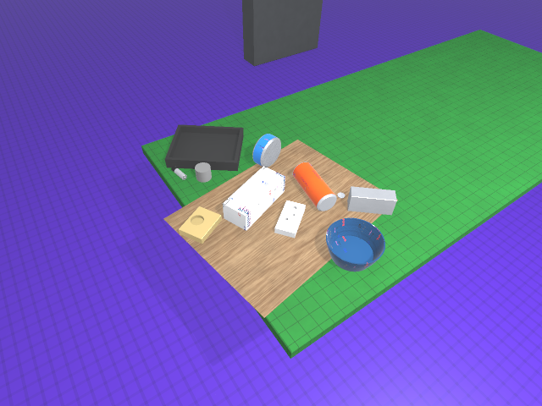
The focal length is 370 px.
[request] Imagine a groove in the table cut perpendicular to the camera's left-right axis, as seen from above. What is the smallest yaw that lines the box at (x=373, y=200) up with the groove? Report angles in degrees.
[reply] 85
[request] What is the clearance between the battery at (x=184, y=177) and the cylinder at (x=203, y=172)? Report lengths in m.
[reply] 0.024
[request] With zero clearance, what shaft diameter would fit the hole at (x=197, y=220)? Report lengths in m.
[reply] 0.030
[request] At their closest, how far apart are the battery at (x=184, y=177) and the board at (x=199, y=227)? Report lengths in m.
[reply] 0.120
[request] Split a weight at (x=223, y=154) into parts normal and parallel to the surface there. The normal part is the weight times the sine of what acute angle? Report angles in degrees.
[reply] 90
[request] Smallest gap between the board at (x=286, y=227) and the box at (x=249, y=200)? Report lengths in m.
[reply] 0.029
